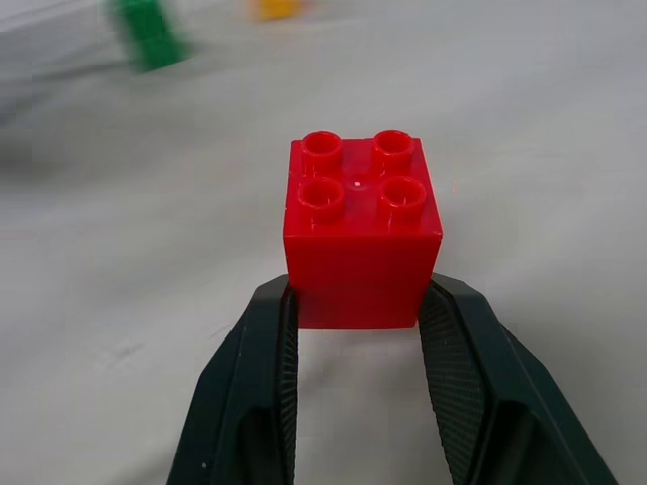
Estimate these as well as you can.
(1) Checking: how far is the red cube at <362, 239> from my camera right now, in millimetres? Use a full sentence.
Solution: The red cube at <362, 239> appears at a camera distance of 77 millimetres.
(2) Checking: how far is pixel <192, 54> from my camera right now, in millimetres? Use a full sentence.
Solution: Pixel <192, 54> appears at a camera distance of 254 millimetres.
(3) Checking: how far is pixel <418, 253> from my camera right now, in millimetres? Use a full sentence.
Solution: Pixel <418, 253> appears at a camera distance of 79 millimetres.
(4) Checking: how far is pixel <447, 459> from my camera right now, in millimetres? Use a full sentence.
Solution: Pixel <447, 459> appears at a camera distance of 74 millimetres.
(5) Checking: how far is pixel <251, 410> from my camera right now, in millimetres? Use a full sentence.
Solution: Pixel <251, 410> appears at a camera distance of 59 millimetres.
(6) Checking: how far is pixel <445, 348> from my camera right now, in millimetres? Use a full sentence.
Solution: Pixel <445, 348> appears at a camera distance of 76 millimetres.
